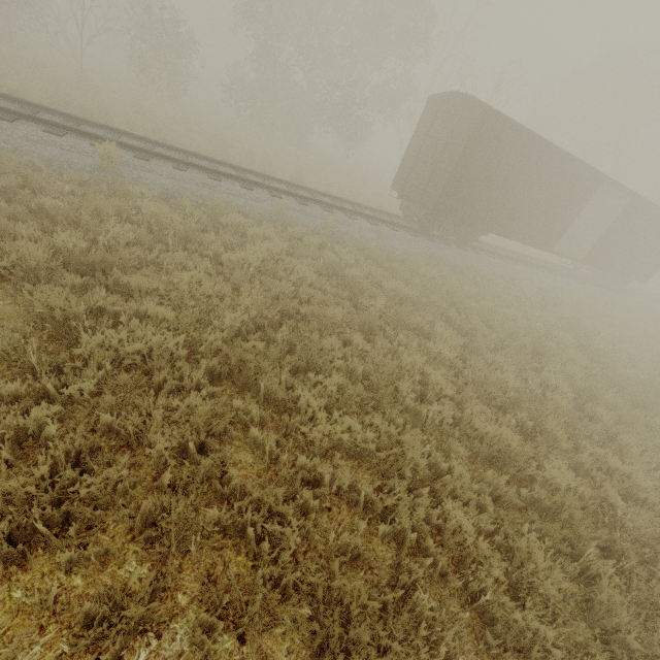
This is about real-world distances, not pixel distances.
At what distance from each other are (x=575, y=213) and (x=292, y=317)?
613 inches

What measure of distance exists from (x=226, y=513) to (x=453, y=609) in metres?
2.41

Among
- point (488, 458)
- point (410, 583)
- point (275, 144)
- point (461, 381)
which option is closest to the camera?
point (410, 583)

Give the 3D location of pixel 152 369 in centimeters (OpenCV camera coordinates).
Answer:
(-233, 52, 432)

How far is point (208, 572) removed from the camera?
2879 millimetres

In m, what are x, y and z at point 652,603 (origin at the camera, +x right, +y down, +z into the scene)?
(3.83, 3.25, 3.92)

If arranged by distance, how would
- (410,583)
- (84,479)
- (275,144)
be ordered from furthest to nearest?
(275,144), (410,583), (84,479)

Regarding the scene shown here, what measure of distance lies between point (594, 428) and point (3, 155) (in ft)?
42.9

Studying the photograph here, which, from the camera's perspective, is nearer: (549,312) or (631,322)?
(549,312)

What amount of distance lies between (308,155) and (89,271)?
23211 mm

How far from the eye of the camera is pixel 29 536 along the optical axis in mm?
2613

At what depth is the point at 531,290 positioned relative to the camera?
47.9 feet

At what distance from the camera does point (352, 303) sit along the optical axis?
760 cm

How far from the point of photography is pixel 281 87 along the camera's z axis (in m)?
23.4

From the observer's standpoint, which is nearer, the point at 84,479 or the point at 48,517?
the point at 48,517

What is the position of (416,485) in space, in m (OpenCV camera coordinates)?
(1.11, 1.99, 4.24)

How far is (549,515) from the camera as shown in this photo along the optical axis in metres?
4.45

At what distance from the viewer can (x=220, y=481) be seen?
3.55 m

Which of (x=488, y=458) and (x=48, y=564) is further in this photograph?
(x=488, y=458)

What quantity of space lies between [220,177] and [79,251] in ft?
20.6

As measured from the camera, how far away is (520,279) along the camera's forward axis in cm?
1552

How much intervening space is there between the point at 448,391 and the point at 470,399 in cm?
77

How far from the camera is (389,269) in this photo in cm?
1020
